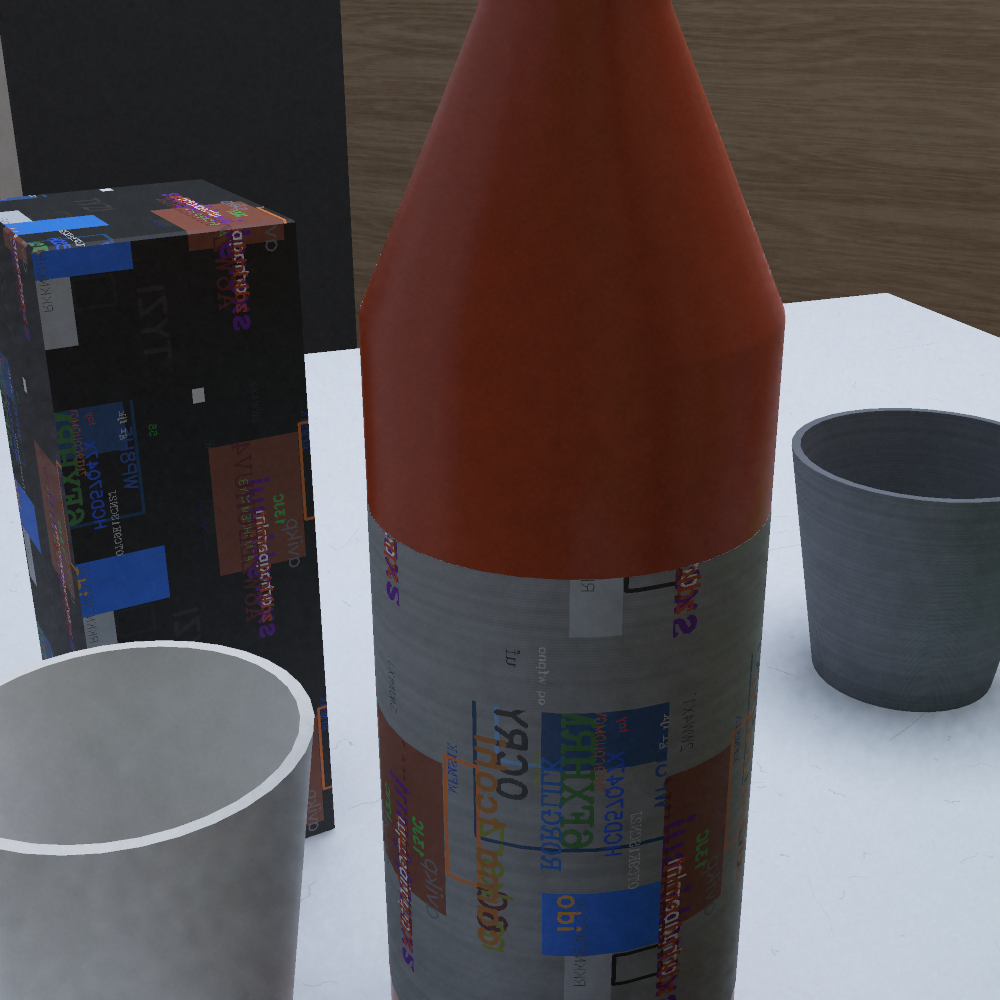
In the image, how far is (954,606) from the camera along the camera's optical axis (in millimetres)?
447

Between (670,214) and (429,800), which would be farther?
(429,800)

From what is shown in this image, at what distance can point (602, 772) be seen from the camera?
0.240m

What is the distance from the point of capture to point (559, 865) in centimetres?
24.7

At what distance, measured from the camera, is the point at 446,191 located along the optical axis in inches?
8.69

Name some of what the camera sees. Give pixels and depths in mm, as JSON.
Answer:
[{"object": "cup", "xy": [901, 554], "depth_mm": 440}]

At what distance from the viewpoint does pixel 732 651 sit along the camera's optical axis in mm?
245

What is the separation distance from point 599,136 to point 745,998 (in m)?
0.231

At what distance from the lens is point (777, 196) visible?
104.66 inches

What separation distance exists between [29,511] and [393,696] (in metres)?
0.174

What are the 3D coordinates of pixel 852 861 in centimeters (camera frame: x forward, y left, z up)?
(39.6, -10.2, -10.5)

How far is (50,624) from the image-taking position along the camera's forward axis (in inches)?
15.48

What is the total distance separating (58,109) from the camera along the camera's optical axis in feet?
4.756

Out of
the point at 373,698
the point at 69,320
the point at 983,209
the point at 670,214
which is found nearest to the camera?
the point at 670,214

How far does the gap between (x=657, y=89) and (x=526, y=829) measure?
0.422 feet

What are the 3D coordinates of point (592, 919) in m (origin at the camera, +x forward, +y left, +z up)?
(0.252, -0.017, -0.077)

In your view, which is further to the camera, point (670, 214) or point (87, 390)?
point (87, 390)

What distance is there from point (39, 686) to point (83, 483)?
0.053 meters
